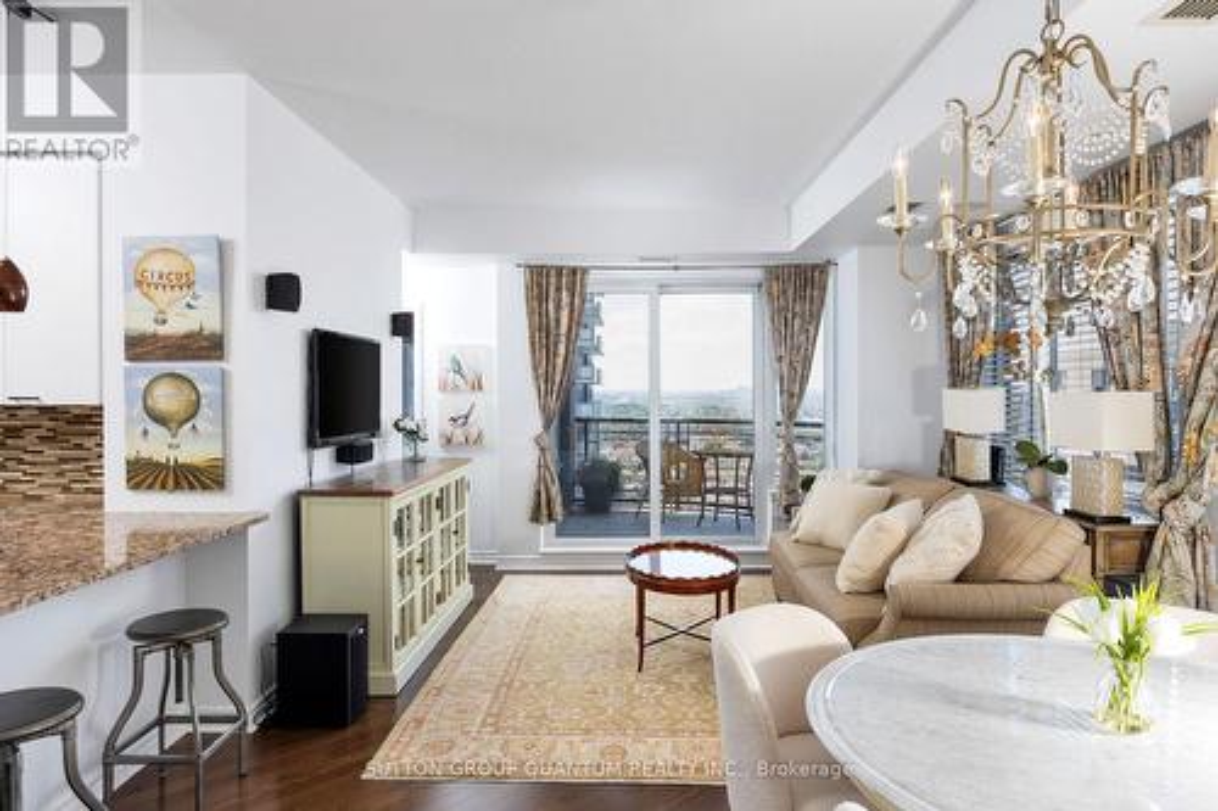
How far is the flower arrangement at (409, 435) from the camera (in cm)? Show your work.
Endpoints: (401, 415), (424, 460)
Real size ≈ 34.0 cm
Size in pixels = √((424 − 401)² + (460 − 415)²) = 51 px
Focal length ≈ 720 px
Depth = focal length × real size / size in pixels = 720 × 34.0 / 51 = 480.0 cm
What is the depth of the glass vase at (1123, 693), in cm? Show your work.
Endpoints: (1123, 661), (1123, 734)
Real size ≈ 14.9 cm
Size in pixels = 734 − 661 = 73 px
Depth = focal length × real size / size in pixels = 720 × 14.9 / 73 = 147.0 cm
